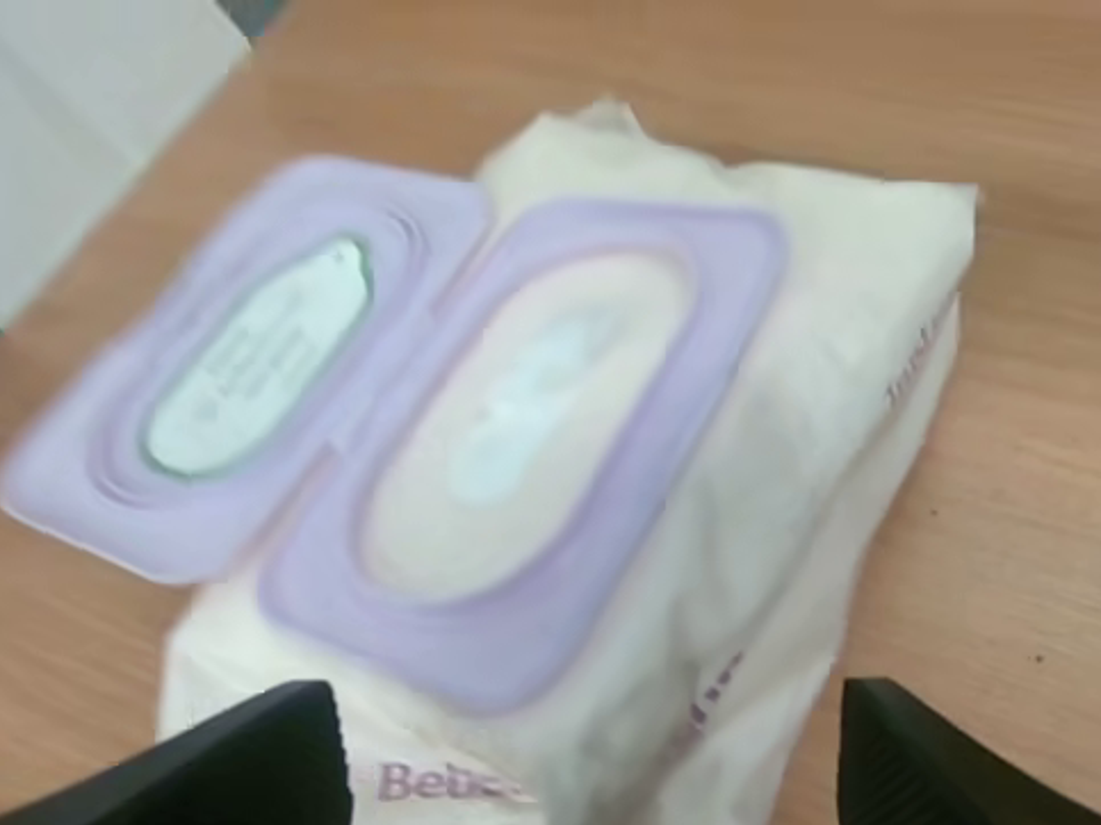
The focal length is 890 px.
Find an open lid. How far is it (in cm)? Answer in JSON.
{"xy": [233, 365], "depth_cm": 18.8}
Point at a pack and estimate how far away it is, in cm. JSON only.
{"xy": [849, 365], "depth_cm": 17.2}
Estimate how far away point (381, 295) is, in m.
0.192
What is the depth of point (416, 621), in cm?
14.3
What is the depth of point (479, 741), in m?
0.135
